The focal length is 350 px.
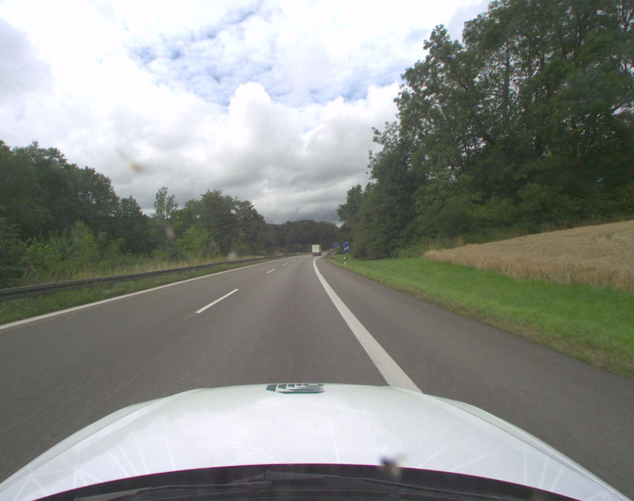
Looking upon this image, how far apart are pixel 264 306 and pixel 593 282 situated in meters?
9.70

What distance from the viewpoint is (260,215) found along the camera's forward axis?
244 feet

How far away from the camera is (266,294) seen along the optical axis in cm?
1292

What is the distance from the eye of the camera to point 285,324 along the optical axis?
7396 mm

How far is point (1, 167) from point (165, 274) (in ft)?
62.4

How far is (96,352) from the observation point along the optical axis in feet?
17.4

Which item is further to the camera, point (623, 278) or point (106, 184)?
point (106, 184)

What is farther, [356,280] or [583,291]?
[356,280]

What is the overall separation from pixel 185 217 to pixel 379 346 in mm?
77972

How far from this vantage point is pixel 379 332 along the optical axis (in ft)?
21.8

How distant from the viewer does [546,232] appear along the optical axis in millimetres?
26199

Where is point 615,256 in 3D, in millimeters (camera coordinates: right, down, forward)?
(10638, 205, 13538)

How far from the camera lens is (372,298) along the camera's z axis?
37.6 ft

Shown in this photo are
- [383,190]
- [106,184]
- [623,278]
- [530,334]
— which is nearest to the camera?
[530,334]

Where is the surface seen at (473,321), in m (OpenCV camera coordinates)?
(3.28, 1.49, 7.77)

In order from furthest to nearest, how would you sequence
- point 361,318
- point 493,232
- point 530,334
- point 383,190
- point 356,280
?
point 383,190 > point 493,232 > point 356,280 > point 361,318 > point 530,334

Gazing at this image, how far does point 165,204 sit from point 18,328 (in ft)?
240

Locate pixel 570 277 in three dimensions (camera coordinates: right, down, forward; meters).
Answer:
(8.03, 0.85, 11.94)

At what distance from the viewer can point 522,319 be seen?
7187 millimetres

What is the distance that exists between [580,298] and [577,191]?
100ft

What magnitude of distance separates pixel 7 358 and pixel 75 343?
3.33ft

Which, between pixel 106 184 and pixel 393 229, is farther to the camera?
pixel 106 184

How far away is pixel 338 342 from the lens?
235 inches
